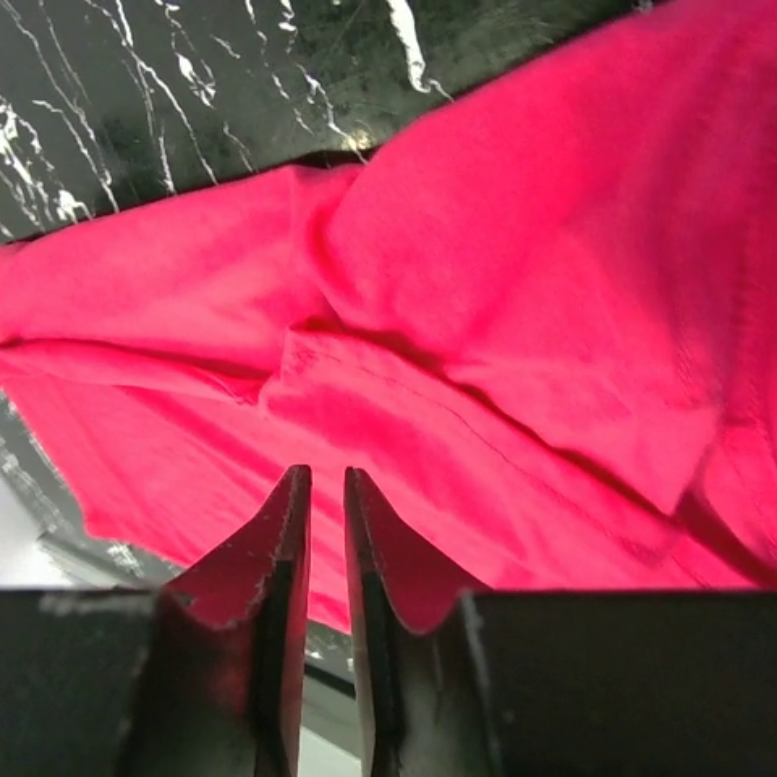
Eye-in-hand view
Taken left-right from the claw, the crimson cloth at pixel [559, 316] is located 0.06 meters right.
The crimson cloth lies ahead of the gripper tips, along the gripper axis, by 0.04 meters.
